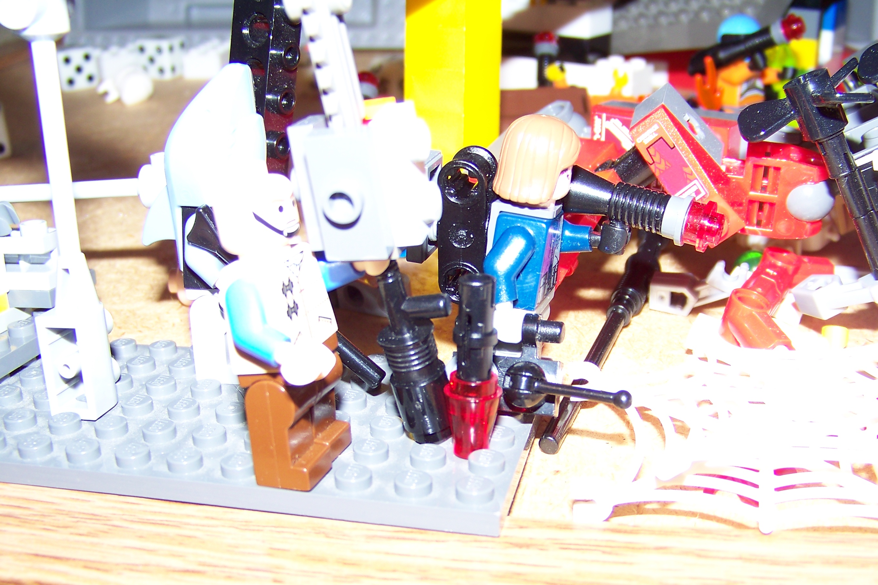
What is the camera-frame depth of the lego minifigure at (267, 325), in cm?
13.0
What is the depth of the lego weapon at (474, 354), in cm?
13.7
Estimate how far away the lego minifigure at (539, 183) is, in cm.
15.2
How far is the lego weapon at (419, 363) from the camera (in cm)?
14.0
